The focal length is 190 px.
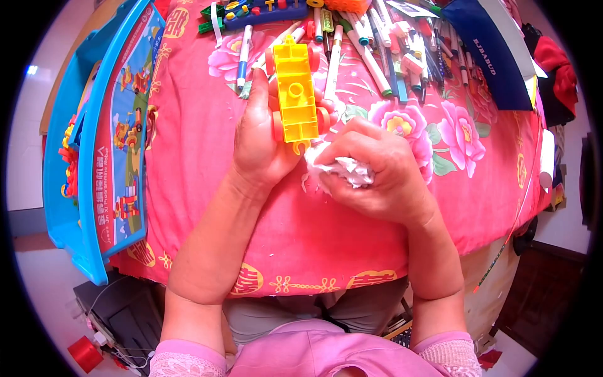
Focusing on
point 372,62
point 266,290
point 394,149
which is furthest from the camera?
point 266,290

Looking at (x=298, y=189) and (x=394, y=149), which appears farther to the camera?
(x=298, y=189)

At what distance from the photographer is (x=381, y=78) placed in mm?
209

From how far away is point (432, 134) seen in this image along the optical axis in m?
0.214

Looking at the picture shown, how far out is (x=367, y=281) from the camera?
0.225 m

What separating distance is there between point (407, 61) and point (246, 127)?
0.770 ft

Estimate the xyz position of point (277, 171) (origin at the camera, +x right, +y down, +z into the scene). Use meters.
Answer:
(-0.023, -0.011, 0.186)

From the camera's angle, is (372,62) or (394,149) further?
(372,62)

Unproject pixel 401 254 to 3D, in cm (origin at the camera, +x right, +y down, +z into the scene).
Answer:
(13.6, 9.8, 22.3)

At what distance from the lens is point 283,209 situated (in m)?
0.217

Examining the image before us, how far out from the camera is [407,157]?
0.426 feet

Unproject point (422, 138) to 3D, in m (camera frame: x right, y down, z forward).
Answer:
(0.155, -0.057, 0.207)

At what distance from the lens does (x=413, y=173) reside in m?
0.134

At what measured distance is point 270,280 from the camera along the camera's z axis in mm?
229

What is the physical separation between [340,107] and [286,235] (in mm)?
166

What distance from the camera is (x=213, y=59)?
0.724 ft

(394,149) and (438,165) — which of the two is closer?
(394,149)

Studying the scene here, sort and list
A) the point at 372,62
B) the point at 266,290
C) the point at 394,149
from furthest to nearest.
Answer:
the point at 266,290, the point at 372,62, the point at 394,149

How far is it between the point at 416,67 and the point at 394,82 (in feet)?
0.154

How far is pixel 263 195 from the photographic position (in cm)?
19.6

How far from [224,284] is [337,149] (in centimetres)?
20.5

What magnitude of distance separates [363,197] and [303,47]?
0.150 metres

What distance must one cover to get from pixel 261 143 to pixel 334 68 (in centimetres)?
14.9
